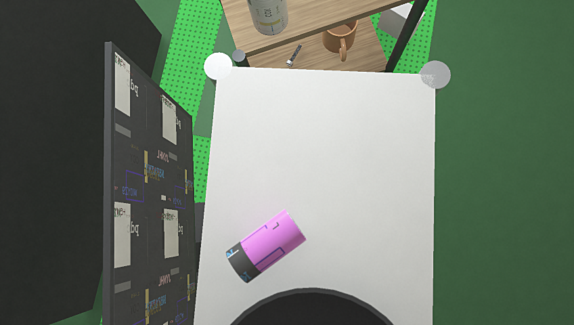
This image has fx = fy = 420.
The camera is separated from the monitor at (147, 201) by 22 inches.
Pixel (525, 312) sits 55 inches from the camera.
The battery at (265, 246) is at a depth of 11 inches.
Looking through the camera, pixel (119, 221) is about 18 inches away.
